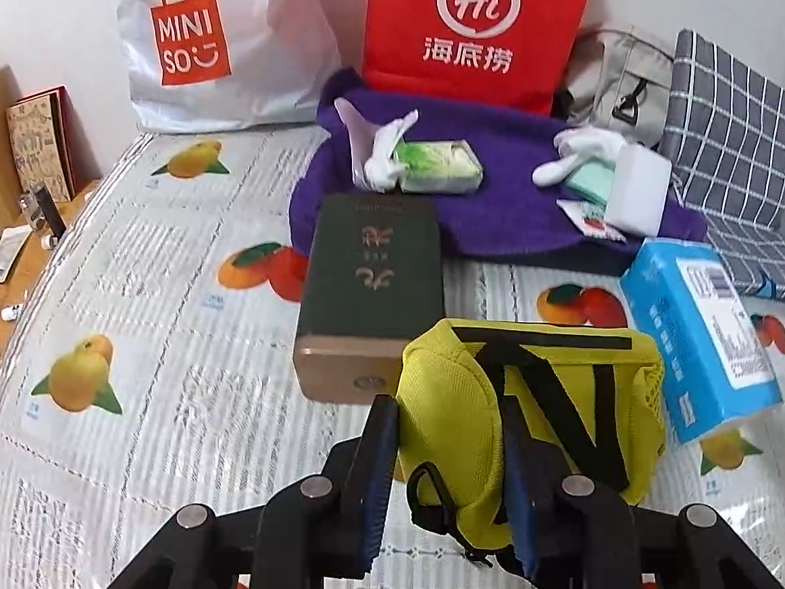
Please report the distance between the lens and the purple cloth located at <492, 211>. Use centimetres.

It's about 36.4 centimetres away.

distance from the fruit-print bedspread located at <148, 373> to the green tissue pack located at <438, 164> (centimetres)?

It comes to 28.9 centimetres.

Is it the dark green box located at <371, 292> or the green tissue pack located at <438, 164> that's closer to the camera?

Going with the dark green box.

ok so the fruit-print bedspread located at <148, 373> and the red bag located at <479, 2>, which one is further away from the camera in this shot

That would be the red bag.

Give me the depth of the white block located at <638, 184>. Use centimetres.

Somewhere near 34.3 centimetres.

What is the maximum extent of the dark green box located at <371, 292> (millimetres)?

Best guess, 135 millimetres.

